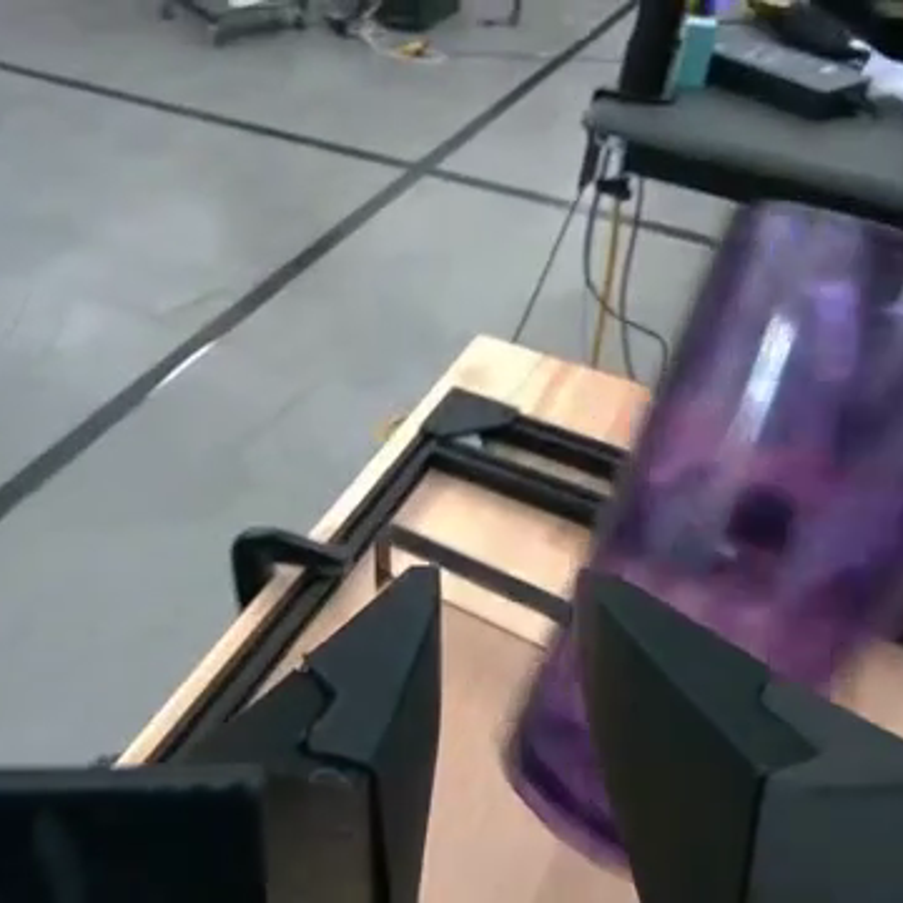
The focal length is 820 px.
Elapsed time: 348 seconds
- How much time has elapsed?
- 348 seconds
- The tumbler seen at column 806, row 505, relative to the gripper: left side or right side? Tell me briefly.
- Should be right.
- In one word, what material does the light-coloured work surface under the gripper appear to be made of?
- Wood
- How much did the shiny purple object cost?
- The photo can't show what it cost.
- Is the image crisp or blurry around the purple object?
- Blurry, as if from motion
